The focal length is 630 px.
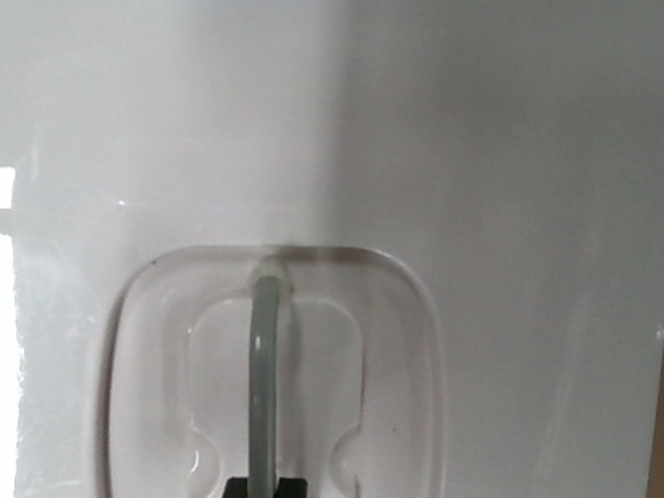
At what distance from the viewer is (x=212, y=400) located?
20.4cm

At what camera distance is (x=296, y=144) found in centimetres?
20.5

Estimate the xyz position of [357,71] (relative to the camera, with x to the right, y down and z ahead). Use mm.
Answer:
(8, -58, 208)

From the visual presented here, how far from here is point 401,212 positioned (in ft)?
0.712

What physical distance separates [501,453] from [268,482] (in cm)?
11.2

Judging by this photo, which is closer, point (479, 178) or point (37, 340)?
point (37, 340)

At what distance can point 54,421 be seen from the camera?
20.3cm

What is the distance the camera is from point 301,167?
0.206 m

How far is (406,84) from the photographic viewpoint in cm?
21.2

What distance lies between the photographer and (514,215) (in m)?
0.224

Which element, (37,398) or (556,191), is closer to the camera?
(37,398)

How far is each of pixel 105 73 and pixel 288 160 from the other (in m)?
0.062

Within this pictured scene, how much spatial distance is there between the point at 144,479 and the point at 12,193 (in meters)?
0.104

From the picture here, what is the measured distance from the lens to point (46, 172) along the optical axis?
0.192 m

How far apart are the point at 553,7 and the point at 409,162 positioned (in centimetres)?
7.1

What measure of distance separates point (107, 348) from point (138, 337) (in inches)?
0.43

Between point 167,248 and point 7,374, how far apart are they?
6.7 centimetres

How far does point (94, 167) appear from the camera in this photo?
0.194 meters

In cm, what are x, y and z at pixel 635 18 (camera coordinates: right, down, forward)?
(10.5, -7.9, 22.4)

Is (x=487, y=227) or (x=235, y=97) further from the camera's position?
(x=487, y=227)

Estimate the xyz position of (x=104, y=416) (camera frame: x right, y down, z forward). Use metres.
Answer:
(-0.077, 0.057, 0.206)
